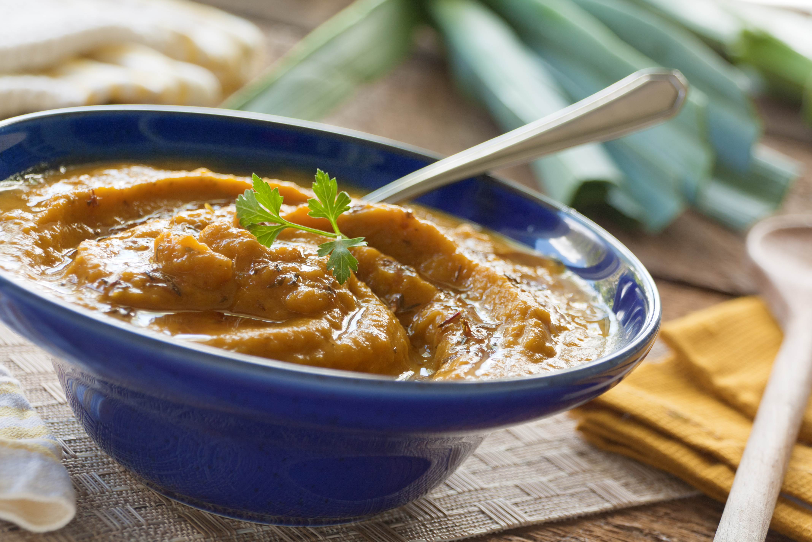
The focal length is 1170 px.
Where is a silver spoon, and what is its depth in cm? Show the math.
Pixel: (556, 131)
Edges: (366, 200), (685, 83)
Span in pixels = sqrt((685 - 366)^2 + (200 - 83)^2) = 340 px
True span ≈ 11.9 cm
Distance from the camera = focal length * true span / span in pixels = 1170 * 11.9 / 340 = 41.0 cm
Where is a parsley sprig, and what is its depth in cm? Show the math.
Pixel: (323, 206)
Edges: (240, 195), (365, 245)
Span in pixels = sqrt((365 - 240)^2 + (245 - 195)^2) = 135 px
True span ≈ 3.9 cm
Distance from the camera = focal length * true span / span in pixels = 1170 * 3.9 / 135 = 33.8 cm
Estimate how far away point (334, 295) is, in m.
0.324
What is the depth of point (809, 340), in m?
0.438
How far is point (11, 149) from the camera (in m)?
0.351
